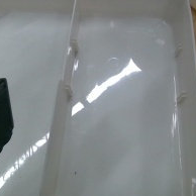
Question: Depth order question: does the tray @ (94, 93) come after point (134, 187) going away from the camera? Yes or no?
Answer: yes

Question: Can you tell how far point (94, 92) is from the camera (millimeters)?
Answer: 164 millimeters

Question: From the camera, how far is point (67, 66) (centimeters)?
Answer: 16.8 centimeters

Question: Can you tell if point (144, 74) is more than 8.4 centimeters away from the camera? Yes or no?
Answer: yes

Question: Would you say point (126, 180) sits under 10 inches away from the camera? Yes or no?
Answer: yes

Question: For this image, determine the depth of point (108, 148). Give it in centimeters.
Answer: 15.0 centimeters

